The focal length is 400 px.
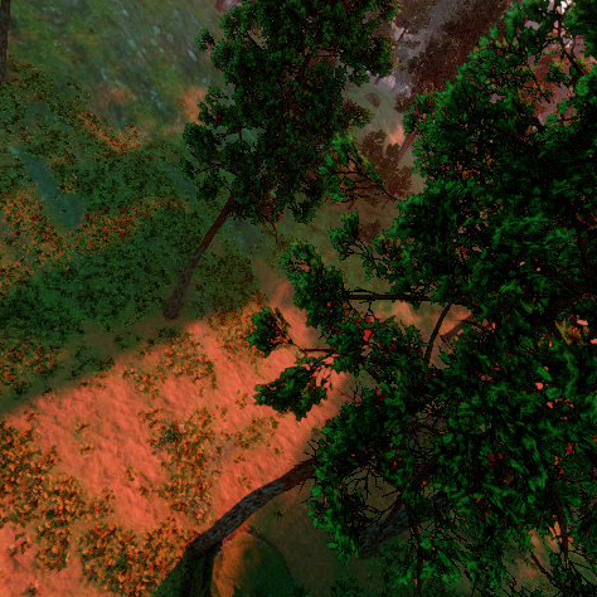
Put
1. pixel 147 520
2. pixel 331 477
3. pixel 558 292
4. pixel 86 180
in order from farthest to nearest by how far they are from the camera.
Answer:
1. pixel 86 180
2. pixel 147 520
3. pixel 558 292
4. pixel 331 477

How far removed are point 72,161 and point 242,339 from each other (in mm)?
18031

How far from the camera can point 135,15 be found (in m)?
39.0

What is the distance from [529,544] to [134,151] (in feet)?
118

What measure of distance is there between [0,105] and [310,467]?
99.8 ft

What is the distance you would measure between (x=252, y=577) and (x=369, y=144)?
159 ft

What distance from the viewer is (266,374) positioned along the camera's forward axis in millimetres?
28689

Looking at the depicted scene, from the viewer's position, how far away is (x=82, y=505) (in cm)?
1794

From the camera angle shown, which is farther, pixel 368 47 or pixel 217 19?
pixel 217 19

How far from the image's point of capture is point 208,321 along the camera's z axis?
28.4 meters

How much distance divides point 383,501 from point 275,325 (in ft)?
72.0

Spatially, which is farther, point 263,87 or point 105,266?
point 105,266

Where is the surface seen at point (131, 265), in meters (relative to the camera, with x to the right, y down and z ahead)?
(-11.68, -2.35, 27.03)

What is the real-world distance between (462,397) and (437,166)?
448 centimetres

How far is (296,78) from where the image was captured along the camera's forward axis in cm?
1588

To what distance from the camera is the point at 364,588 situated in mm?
22656

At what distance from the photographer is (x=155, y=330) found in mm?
25569

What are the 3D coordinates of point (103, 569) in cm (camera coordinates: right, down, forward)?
(-833, 1150, 1688)

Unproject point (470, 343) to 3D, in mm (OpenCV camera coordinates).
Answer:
(3607, 930, 8967)

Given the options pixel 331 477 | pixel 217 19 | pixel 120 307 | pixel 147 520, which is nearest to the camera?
pixel 331 477

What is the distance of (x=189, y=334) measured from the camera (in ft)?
86.2

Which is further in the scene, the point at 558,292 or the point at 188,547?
the point at 188,547

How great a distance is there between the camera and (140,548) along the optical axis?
18194 mm
